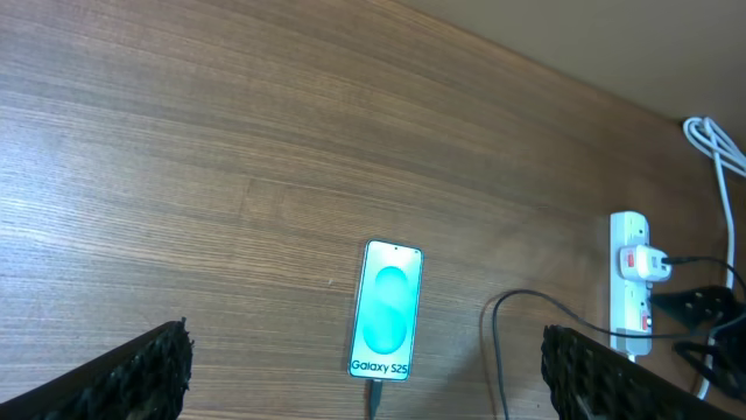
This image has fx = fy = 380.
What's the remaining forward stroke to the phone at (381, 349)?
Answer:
9.0 in
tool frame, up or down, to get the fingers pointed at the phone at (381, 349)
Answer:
down
